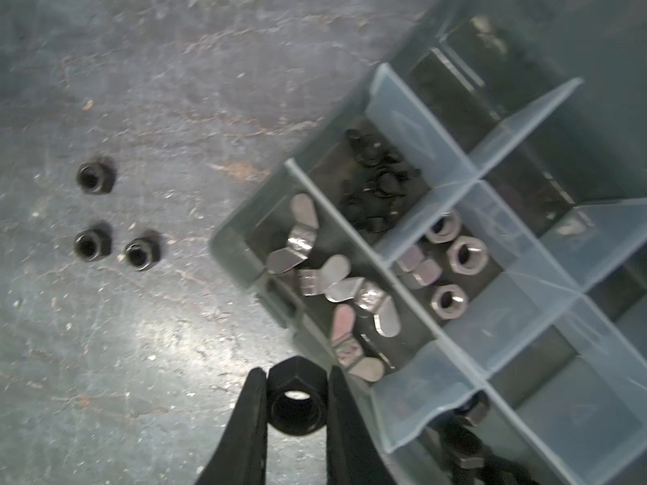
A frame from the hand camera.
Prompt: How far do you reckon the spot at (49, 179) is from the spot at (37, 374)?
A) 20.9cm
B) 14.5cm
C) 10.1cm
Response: B

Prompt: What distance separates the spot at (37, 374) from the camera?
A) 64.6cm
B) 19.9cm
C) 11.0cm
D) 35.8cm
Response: B

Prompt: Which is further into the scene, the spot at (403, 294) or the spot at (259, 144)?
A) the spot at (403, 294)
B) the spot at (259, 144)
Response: B

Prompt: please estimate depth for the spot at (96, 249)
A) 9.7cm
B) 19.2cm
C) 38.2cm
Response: B

